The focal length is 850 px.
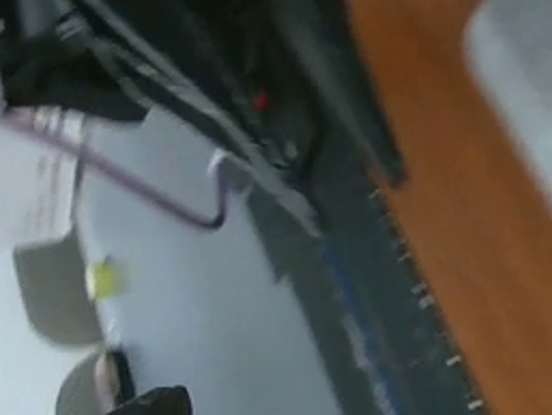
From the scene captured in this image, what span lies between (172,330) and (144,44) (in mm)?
568

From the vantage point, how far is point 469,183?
34.5 cm

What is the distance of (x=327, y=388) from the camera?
474 mm

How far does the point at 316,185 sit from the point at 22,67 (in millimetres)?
154

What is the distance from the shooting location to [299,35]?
0.226 metres

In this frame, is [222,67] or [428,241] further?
[428,241]

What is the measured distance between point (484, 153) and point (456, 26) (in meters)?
0.054

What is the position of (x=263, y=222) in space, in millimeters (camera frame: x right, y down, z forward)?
(-7, 10, 544)

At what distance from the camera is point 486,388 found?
34.3cm

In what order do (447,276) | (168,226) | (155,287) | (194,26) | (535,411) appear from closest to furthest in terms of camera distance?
(194,26)
(535,411)
(447,276)
(168,226)
(155,287)

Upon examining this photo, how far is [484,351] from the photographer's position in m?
0.342

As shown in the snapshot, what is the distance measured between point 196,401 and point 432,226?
1.286 ft

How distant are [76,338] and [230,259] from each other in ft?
3.007

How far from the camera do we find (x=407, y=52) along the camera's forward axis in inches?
15.15

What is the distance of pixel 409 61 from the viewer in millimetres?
383

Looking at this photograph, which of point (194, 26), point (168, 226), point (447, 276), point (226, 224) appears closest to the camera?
point (194, 26)

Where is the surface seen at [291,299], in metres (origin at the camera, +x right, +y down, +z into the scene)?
(0.010, 0.056, 0.512)

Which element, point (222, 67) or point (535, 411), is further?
point (535, 411)

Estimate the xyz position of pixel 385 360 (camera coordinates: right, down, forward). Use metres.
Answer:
(0.054, 0.075, 0.413)

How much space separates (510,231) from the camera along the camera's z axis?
0.321 meters

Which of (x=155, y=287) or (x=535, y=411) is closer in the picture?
(x=535, y=411)

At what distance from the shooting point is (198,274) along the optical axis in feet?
2.222

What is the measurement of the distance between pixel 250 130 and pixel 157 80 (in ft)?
0.152
